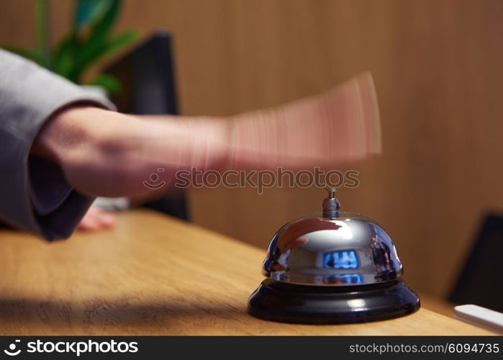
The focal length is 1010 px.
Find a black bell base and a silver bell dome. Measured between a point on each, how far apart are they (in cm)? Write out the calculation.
Black bell base: pixel (331, 303), depth ≈ 52.6 cm
Silver bell dome: pixel (332, 250), depth ≈ 53.0 cm
Difference across the image ≈ 2.7 cm
Depth difference = 53.0 - 52.6 = 0.4 cm
Distance = √(difference across the image² + depth difference²) = √(2.7² + 0.4²) = 2.7 cm
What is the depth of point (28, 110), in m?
0.594
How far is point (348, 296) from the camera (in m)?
0.529
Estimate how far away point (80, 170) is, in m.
0.552
